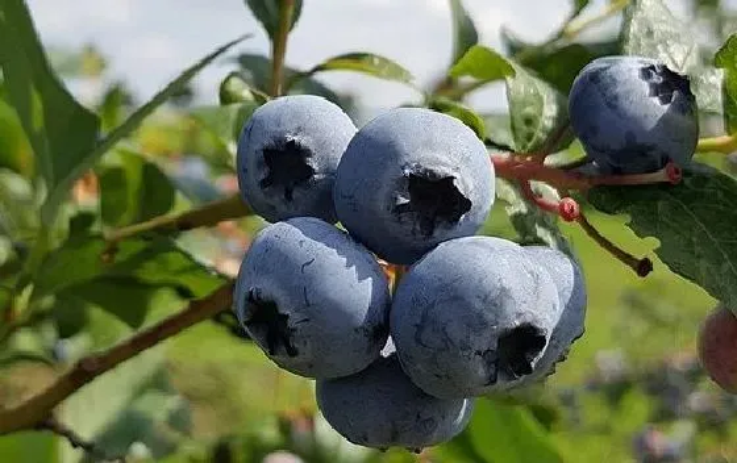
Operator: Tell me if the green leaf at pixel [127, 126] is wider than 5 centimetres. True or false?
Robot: false
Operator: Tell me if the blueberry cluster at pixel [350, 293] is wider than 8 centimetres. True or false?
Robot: false
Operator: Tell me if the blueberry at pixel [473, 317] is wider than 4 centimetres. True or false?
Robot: false
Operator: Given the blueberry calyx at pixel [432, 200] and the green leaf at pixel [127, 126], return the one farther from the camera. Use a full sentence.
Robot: Of the blueberry calyx at pixel [432, 200] and the green leaf at pixel [127, 126], the one sitting further away is the green leaf.
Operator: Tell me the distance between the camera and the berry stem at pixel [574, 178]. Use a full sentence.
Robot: From the lens, the berry stem at pixel [574, 178] is about 18.6 centimetres away.
